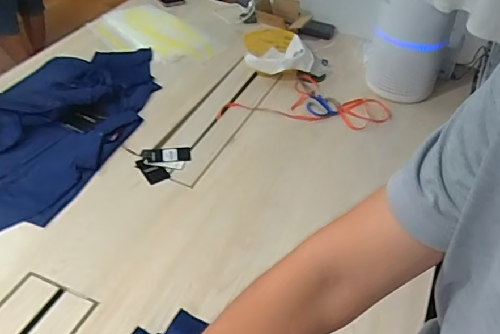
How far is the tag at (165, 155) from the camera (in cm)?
106.6
